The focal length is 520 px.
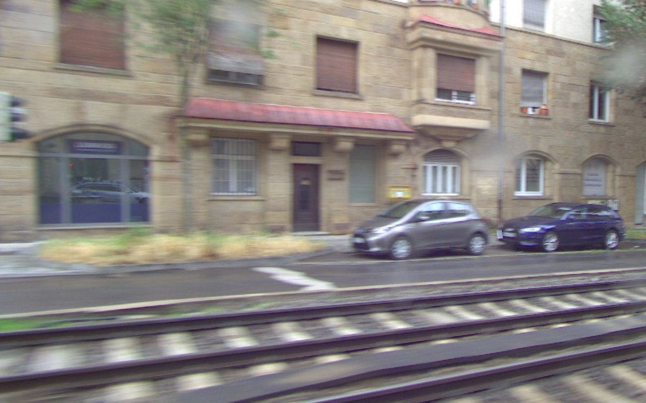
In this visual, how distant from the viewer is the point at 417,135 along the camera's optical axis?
18422mm

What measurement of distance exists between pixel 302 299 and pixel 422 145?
11954 mm

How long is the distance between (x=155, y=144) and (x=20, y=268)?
5.61 metres

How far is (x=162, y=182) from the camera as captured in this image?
15.2 metres

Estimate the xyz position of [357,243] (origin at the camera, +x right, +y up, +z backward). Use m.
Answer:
(0.89, -1.02, -13.34)

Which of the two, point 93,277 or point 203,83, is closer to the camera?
point 93,277

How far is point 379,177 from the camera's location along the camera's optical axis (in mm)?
18059

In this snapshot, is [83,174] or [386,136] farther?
[386,136]

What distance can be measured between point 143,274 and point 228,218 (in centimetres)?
571

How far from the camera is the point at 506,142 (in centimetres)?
2003

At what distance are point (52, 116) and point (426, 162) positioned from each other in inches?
458

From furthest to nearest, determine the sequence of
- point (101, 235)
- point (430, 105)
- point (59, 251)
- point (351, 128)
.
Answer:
point (430, 105), point (351, 128), point (101, 235), point (59, 251)

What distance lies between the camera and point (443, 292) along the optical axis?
25.9 feet

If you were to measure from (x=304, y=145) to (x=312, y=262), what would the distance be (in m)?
8.24

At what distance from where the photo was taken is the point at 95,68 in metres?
14.5

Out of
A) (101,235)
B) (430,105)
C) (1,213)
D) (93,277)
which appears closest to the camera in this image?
(93,277)

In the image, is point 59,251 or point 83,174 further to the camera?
point 83,174

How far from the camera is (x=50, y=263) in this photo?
1067 cm

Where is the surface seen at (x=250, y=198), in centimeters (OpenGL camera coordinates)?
(-214, 8, -1634)

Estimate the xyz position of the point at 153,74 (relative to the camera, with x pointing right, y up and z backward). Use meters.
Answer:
(-4.56, 3.33, -15.05)

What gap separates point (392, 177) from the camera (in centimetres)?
1802

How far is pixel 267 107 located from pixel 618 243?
1223 centimetres

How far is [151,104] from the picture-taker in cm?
1507
